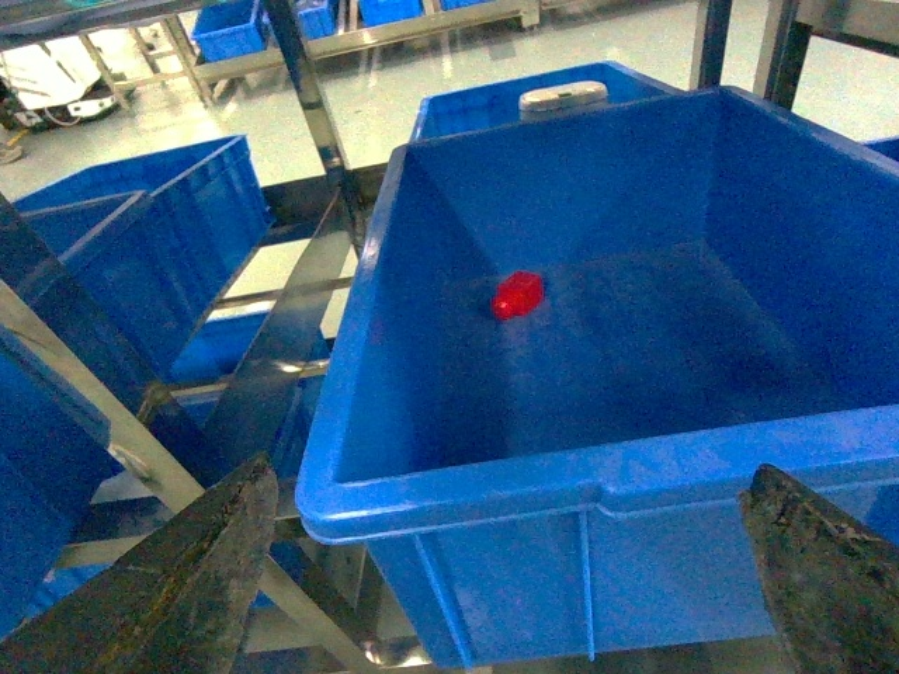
Identify the one closer to the camera: the red block or the blue bin.
the blue bin
What is the longest measurement of the red block? [cm]
6.4cm
